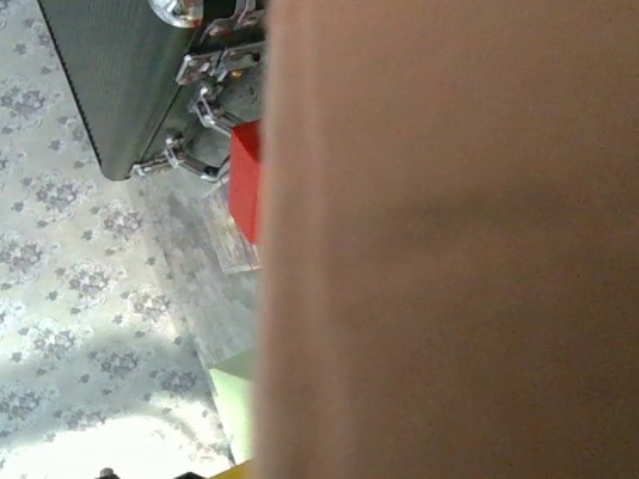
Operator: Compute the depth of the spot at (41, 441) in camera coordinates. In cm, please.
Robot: 65.8 cm
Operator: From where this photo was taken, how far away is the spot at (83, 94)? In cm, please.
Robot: 39.2 cm
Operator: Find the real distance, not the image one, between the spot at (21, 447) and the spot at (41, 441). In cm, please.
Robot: 2.3 cm
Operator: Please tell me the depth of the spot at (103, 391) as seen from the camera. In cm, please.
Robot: 69.3 cm
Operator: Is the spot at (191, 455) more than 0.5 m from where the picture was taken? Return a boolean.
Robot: true
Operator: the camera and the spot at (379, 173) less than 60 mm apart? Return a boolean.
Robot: false
